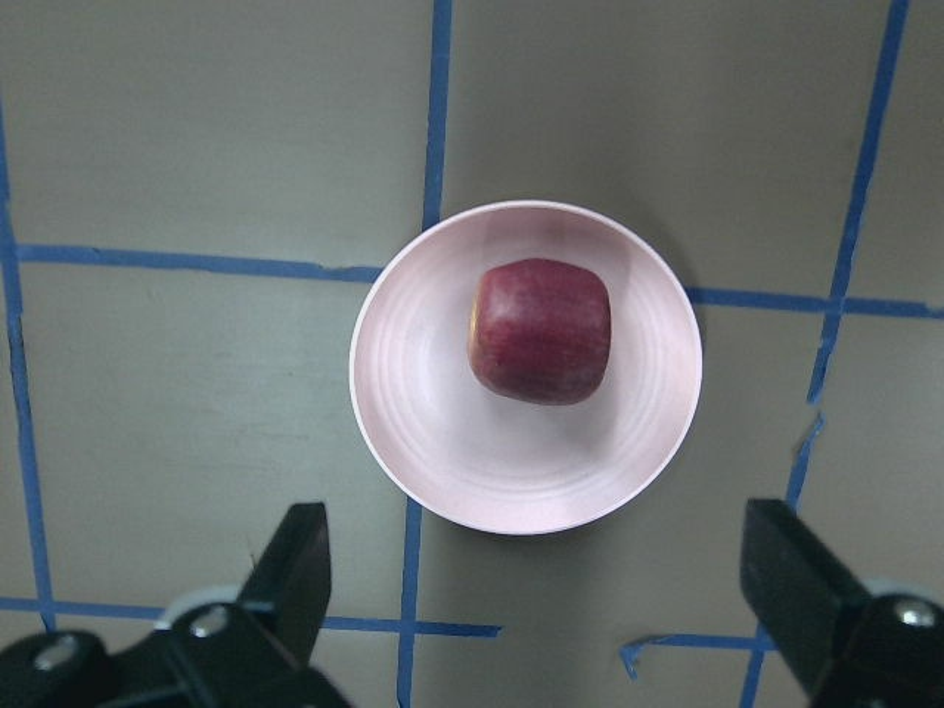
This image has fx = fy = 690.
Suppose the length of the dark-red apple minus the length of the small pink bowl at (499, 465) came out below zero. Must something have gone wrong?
No.
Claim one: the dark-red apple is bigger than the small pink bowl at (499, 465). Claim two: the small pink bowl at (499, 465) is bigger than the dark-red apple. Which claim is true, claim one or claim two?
Claim two.
